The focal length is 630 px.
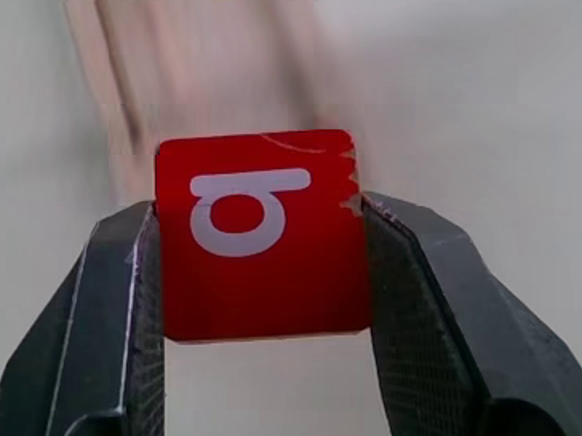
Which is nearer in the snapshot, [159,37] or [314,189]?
[314,189]

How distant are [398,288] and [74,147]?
0.278 ft

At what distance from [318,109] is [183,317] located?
0.226 feet

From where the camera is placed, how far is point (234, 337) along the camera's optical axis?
9.6 cm

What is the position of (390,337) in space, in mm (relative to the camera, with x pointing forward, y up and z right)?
(88, -16, 13)

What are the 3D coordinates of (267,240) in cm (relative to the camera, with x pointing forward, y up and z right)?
(9.6, -0.3, -0.4)

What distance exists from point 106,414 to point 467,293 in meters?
0.039

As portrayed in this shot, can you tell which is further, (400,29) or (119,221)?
(400,29)

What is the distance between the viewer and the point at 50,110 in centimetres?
13.7

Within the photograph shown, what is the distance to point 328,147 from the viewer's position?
0.099 metres

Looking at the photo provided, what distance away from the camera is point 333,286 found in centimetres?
9.6

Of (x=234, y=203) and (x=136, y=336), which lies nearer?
(x=136, y=336)

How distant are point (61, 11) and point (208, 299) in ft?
0.293

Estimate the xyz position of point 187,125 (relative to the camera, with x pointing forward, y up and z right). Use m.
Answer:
(0.141, 0.021, -0.023)

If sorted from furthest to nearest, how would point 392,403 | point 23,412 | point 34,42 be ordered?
point 34,42
point 392,403
point 23,412

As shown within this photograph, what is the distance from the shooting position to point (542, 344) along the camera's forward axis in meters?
0.067

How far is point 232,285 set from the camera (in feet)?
0.312

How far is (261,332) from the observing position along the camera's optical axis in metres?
0.095

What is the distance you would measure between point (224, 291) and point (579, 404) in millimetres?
49

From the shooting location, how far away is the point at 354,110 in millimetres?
147

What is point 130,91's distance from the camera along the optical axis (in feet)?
0.462

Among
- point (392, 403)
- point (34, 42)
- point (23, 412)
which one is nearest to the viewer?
point (23, 412)
